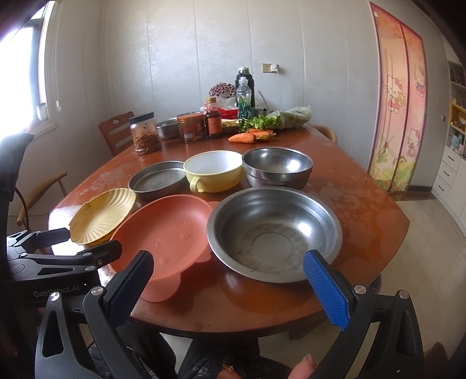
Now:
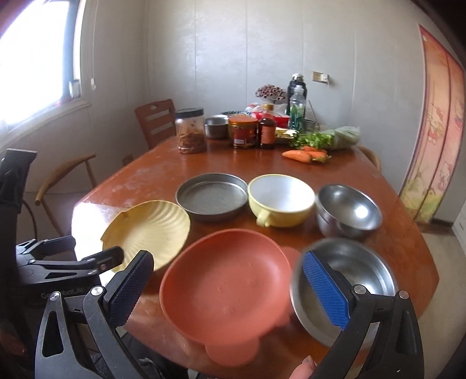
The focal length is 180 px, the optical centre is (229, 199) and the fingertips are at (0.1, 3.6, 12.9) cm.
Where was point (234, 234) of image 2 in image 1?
[169, 200]
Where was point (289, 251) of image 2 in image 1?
[215, 203]
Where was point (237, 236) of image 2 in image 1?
[171, 200]
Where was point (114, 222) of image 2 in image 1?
[79, 212]
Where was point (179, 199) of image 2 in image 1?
[132, 187]
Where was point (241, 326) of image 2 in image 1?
[171, 270]
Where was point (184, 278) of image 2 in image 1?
[128, 240]
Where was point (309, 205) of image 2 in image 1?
[236, 167]
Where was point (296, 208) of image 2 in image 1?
[223, 171]
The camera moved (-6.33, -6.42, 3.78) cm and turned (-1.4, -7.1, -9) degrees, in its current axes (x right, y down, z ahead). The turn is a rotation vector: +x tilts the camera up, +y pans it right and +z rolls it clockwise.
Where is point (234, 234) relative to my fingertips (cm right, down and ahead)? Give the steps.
Same point in image 1: (169, 200)
Lens distortion: small
Corrected for the turn = (169, 200) rotated by (1.4, 7.1, 9) degrees = (194, 188)
Disparity in y = 188 - 234 = -46 px
Pixels from centre = 188 - 199 = -11 px
Depth = (focal length × move down - pixels from centre × move ahead) / disparity = (180 × (-6.42) - (-11) × 3.78) / (-46) = (-1155.6 - (-41.58)) / (-46) = -1114.02 / (-46) = 24.2 cm
Right of the camera = (x - centre x) × depth / focal length = (234 - 229) × 24.2 / 180 = 0.7 cm
Down from the camera = (y - centre y) × depth / focal length = (234 - 199) × 24.2 / 180 = 4.7 cm
From the fingertips = (right, down, depth) - fingertips = (0.7, 4.7, 24.2) - (0.1, 3.6, 12.9) = (0.6, 1.1, 11.3) cm
If I closed now, would that point be between the fingertips? no
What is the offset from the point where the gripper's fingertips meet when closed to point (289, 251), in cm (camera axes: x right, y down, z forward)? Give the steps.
Same point in image 1: (215, 203)
Lens distortion: too large to triangulate
Depth ≈ 20.8 cm
Right of the camera ≈ 7.5 cm
Down from the camera ≈ 6.4 cm
From the fingertips = (right, down, depth) - fingertips = (7.5, 6.4, 20.8) - (0.1, 3.6, 12.9) = (7.4, 2.8, 7.9) cm
If I closed now, would that point be between the fingertips? no
